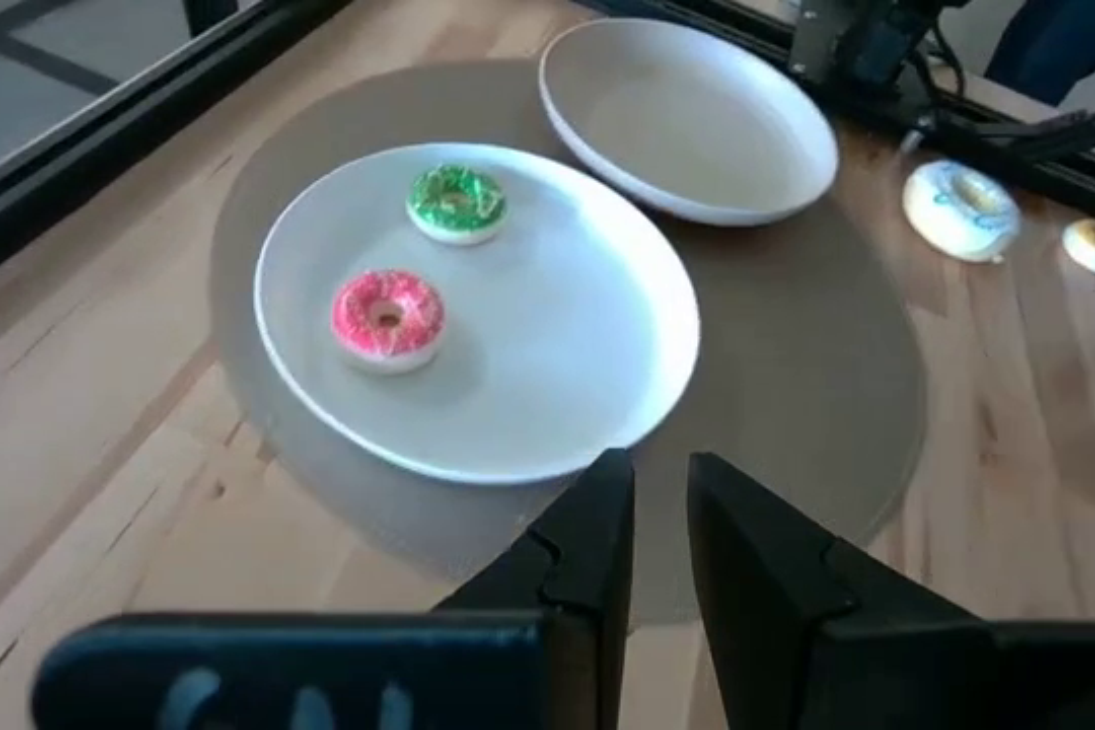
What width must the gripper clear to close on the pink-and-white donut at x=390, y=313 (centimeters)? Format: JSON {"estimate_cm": 4.6}
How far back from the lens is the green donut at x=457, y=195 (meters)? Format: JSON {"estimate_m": 0.339}
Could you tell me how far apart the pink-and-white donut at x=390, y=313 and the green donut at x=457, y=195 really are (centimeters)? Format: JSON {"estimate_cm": 8.0}
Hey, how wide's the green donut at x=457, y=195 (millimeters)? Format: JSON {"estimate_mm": 49}
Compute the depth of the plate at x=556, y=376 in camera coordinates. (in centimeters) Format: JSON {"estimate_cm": 31.3}
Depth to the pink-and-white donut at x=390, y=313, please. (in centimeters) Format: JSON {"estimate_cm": 29.6}
